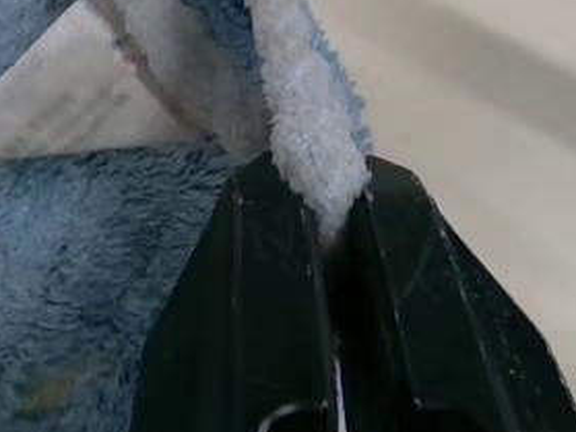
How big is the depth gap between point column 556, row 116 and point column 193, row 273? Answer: approximately 35.6 centimetres
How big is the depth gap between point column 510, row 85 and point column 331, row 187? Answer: approximately 35.1 centimetres
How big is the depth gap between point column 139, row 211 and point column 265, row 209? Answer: approximately 3.2 centimetres
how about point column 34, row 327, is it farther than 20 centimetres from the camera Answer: no
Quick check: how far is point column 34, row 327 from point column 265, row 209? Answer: approximately 4.4 centimetres
